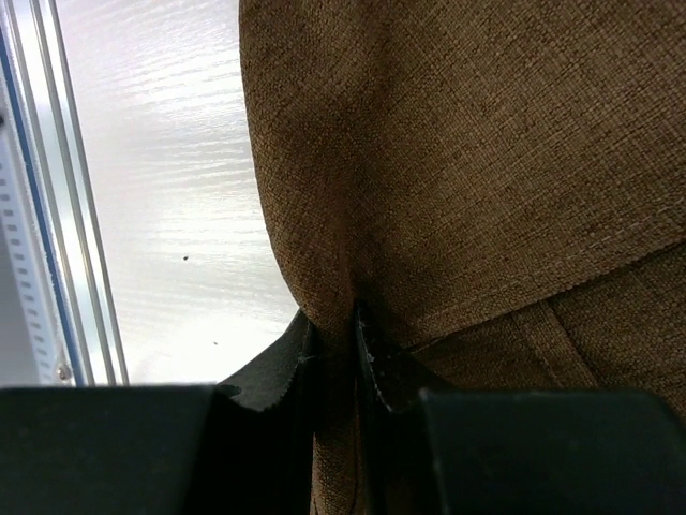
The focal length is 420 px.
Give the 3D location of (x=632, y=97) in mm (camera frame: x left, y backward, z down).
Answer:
(-65, -92, -36)

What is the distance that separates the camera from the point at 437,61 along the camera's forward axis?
112 mm

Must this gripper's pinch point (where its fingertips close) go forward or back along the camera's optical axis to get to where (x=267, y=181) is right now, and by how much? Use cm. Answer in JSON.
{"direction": "back", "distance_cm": 2.9}

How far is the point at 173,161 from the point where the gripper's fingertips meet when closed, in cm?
11.0

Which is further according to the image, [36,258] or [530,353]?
[36,258]

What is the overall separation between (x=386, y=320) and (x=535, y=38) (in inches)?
3.40

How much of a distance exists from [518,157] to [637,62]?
0.030 meters

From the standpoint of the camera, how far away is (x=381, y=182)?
0.126 m

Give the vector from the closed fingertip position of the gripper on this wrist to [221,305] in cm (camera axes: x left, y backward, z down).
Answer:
(5.4, -4.8, 0.1)

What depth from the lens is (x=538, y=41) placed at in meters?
0.099

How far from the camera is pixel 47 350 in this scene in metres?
0.316

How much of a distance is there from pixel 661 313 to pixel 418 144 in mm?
73

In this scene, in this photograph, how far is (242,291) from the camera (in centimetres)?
18.6

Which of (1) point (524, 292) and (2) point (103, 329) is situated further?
(2) point (103, 329)

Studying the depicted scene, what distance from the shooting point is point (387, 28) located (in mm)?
116

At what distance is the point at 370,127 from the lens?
0.123 m

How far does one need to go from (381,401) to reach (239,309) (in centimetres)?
13.1

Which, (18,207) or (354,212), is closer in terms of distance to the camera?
(354,212)

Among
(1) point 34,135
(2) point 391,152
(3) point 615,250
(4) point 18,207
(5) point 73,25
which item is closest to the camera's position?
(3) point 615,250

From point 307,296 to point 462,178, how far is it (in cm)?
5.4

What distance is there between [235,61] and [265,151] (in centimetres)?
6.4

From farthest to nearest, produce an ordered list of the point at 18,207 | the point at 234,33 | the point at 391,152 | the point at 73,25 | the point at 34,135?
the point at 18,207, the point at 34,135, the point at 73,25, the point at 234,33, the point at 391,152

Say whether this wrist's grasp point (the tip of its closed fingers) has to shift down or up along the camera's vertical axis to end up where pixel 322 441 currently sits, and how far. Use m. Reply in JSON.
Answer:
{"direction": "down", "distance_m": 0.034}

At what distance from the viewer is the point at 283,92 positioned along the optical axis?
117 millimetres

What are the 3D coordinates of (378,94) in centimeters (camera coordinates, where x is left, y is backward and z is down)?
(-1.1, -12.0, -4.7)

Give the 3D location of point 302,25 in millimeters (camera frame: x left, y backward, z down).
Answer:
(11, -116, -65)

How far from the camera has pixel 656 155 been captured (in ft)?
0.301
